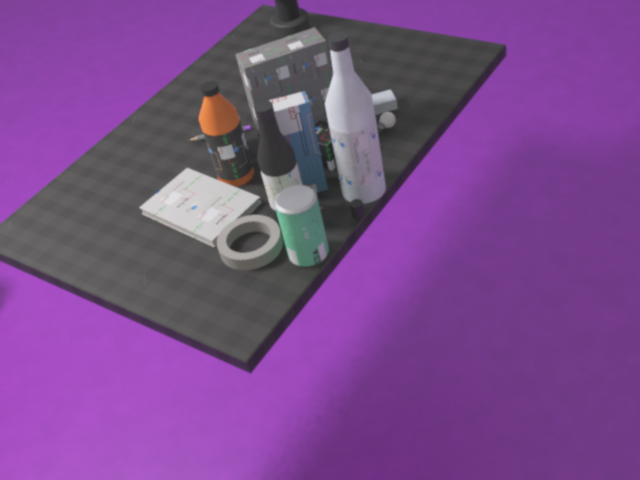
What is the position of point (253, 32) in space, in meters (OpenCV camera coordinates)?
(-0.155, -0.483, 1.918)

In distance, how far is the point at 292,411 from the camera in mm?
2107

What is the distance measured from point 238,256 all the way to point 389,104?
46.6 cm

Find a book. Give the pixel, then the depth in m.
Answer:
[199, 205], 1.460 m

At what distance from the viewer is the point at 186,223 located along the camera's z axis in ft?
4.691

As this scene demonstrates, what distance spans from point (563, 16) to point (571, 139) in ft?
2.620

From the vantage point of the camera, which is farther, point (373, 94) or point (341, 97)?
point (373, 94)

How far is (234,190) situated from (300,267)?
234 mm

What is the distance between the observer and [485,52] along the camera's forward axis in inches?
66.56

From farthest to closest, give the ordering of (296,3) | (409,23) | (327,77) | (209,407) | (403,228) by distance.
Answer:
1. (409,23)
2. (403,228)
3. (209,407)
4. (296,3)
5. (327,77)

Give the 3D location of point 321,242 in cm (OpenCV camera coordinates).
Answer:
(0.2, 0.4, 130.1)

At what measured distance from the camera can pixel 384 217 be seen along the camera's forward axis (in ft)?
8.472

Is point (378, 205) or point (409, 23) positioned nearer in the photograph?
point (378, 205)

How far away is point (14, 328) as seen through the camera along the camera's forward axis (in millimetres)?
2500

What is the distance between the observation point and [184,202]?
1.473 m

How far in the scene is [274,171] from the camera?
1.311m

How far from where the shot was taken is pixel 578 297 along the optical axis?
87.39 inches

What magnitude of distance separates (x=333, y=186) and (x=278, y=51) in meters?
0.253
